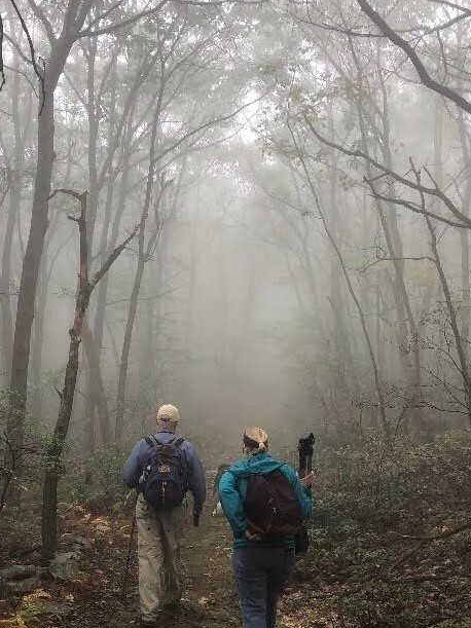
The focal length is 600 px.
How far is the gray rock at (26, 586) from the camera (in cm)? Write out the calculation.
Endpoints: (9, 589), (40, 582)
Actual size: about 34.1 cm
Size in pixels = sqrt((40 - 9)^2 + (589 - 582)^2) = 32 px
Distance = focal length * actual size / size in pixels = 600 * 34.1 / 32 = 639.4 cm
